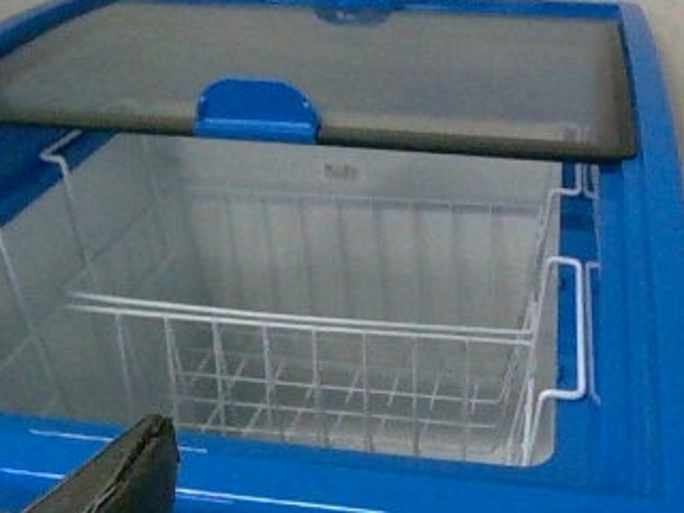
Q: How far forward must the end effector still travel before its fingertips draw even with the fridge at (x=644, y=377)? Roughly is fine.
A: 23 centimeters
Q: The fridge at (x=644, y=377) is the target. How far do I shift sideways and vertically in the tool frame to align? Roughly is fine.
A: 8 centimeters right and 17 centimeters down
